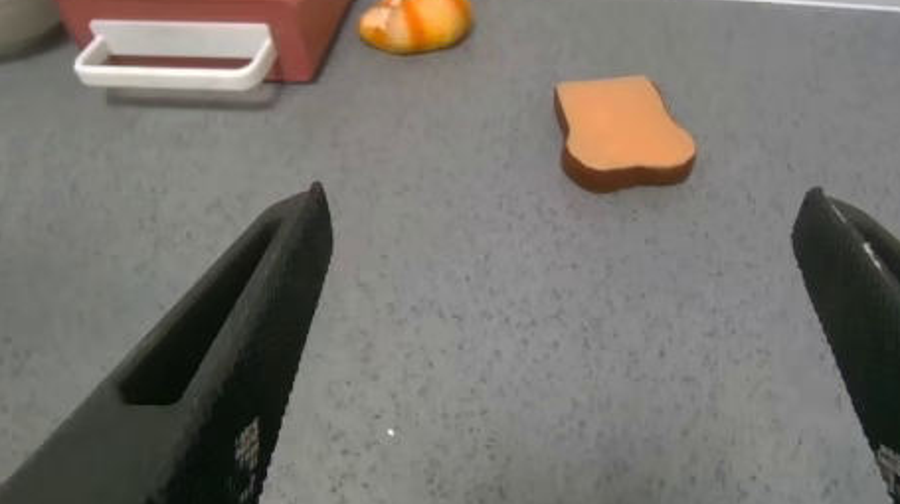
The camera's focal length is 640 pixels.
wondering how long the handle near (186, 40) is 15.8 cm.
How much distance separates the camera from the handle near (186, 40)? 52.5 cm.
